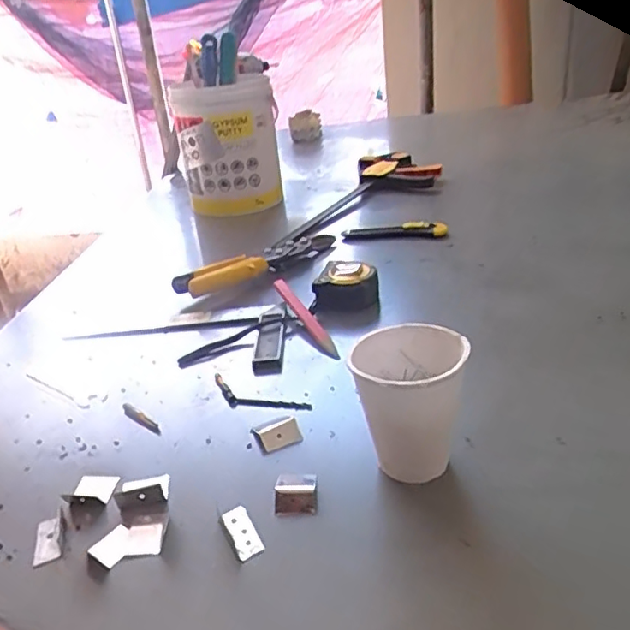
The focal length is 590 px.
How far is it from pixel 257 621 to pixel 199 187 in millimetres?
849

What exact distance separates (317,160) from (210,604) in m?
1.403

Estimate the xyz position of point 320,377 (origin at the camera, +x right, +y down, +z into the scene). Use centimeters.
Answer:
(0.5, 5.7, 53.1)

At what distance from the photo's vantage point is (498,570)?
1.112 ft

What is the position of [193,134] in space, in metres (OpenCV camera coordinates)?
(-0.209, -0.311, 1.014)

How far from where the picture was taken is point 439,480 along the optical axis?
401 millimetres

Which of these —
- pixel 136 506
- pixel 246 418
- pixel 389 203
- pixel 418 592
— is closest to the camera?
pixel 418 592

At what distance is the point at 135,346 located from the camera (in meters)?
0.632

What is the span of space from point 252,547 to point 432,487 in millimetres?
126

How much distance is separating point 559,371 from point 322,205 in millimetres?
681

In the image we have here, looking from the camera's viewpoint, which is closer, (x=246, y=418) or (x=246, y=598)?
(x=246, y=598)

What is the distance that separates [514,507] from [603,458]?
0.080m

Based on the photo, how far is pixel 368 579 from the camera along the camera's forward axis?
34.0 centimetres

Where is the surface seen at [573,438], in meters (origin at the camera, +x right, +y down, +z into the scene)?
(0.188, 0.090, 0.427)

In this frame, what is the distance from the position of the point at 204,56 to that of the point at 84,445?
2.719 feet

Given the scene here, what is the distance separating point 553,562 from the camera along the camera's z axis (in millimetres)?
339

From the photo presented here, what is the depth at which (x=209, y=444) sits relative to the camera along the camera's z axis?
0.465 metres

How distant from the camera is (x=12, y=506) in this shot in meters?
0.429

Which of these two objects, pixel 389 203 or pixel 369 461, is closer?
pixel 369 461

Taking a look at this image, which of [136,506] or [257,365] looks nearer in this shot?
[136,506]

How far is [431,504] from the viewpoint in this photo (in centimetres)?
38.6

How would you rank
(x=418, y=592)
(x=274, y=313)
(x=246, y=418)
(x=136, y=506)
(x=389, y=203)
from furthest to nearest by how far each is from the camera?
1. (x=389, y=203)
2. (x=274, y=313)
3. (x=246, y=418)
4. (x=136, y=506)
5. (x=418, y=592)

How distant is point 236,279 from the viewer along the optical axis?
2.372 ft
